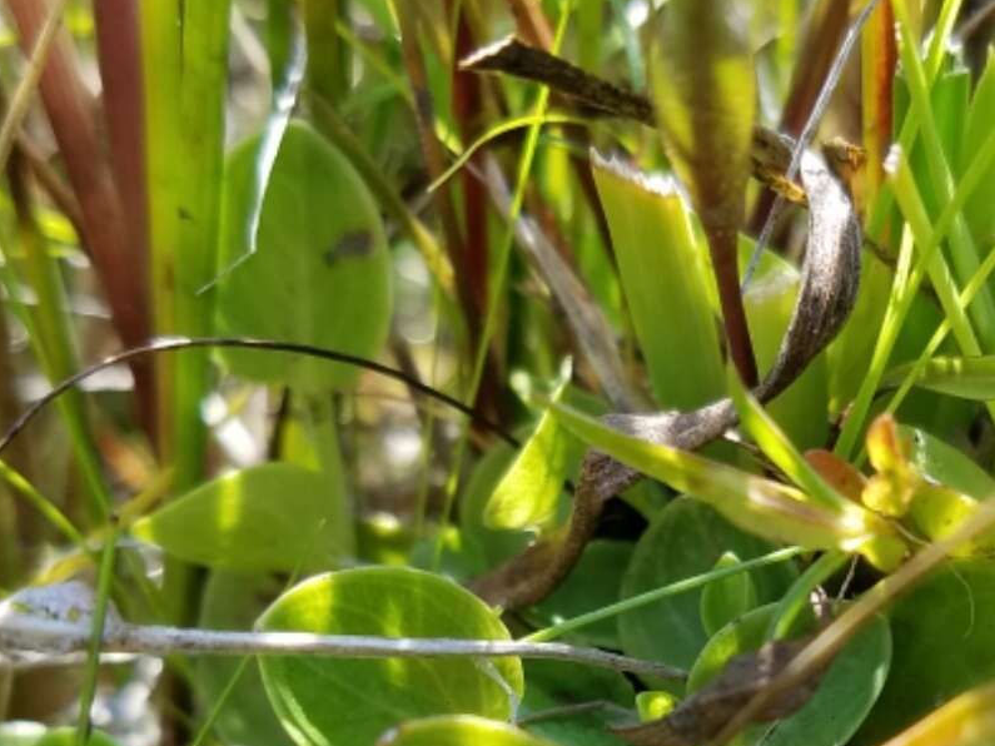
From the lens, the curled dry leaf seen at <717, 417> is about 171 mm away.
